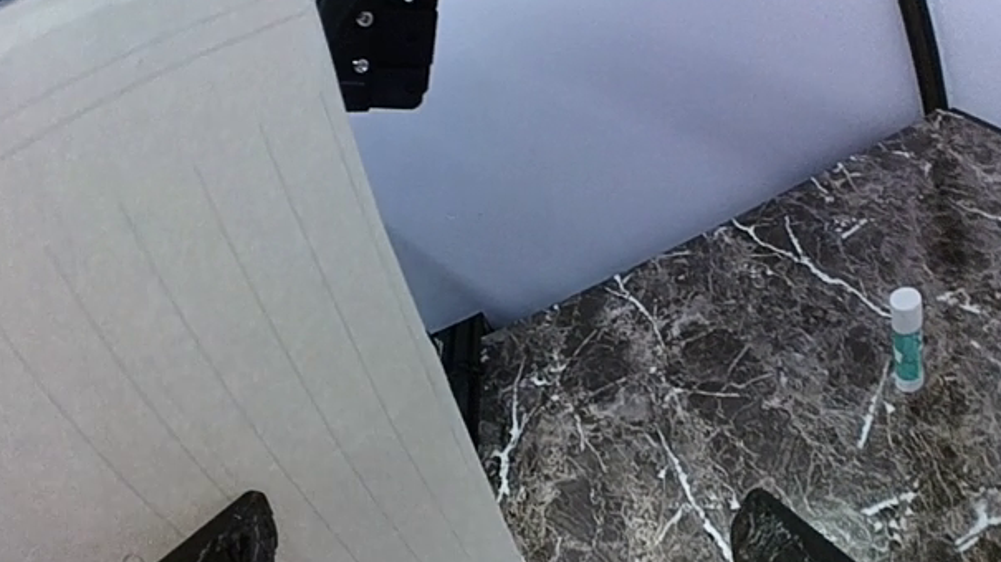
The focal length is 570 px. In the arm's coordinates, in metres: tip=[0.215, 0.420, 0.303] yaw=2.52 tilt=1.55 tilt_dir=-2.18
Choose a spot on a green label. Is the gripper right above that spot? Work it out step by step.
Green label: at (905, 346)
Going straight down, the gripper lands: below the picture
Error right in the picture ≈ 0.196 m
Error up in the picture ≈ 0.197 m
Picture right, in the arm's axes = (cos(yaw), sin(yaw)) = (cos(2.52), sin(2.52)) = (-0.813, 0.582)
Picture up, in the arm's axes = (-sin(yaw), cos(yaw)) = (-0.582, -0.813)
Move = error right × picture right + error up × picture up = 0.196 × (-0.813, 0.582) + 0.197 × (-0.582, -0.813) = (-0.274, -0.046) m
New position = tip + move = (0.215, 0.420) + (-0.274, -0.046) = (-0.059, 0.374) m
Length of the move = √((-0.274)² + (-0.046)²) = 0.278 m
Lined up (within 0.02 m)? 0.278 ≥ 0.02, so no
